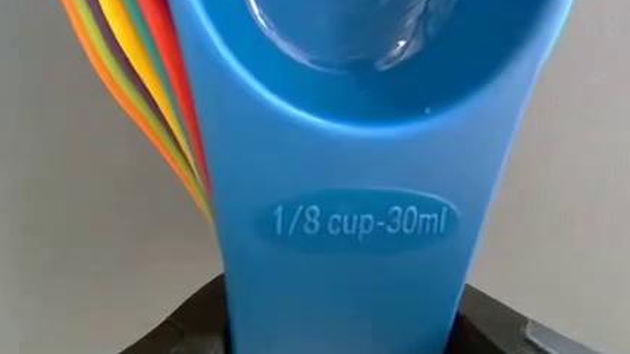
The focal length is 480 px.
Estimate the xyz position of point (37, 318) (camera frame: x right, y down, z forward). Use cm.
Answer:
(-8.4, 4.3, 13.9)

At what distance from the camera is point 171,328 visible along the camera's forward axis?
71mm

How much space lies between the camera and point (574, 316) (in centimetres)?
16.0

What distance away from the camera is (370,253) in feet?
0.225

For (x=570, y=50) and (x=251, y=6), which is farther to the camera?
(x=570, y=50)

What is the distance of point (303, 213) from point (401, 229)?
0.014 metres

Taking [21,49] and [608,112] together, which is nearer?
[21,49]

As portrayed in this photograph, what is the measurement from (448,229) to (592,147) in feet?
0.354

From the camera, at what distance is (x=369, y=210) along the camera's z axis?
0.066m

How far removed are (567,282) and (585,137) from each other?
47 mm

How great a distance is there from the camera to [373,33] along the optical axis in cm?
7.5

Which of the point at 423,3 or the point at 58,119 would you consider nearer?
the point at 423,3

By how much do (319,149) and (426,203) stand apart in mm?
17

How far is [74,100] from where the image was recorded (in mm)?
132

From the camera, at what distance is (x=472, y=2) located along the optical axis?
0.070m

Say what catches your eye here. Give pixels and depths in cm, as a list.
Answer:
- small blue cup [389, 3]: 7.3 cm
- blue top handle [331, 312]: 7.3 cm

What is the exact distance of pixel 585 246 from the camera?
0.513 feet

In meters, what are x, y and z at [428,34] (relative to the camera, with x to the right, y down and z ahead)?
(0.017, -0.021, 0.074)
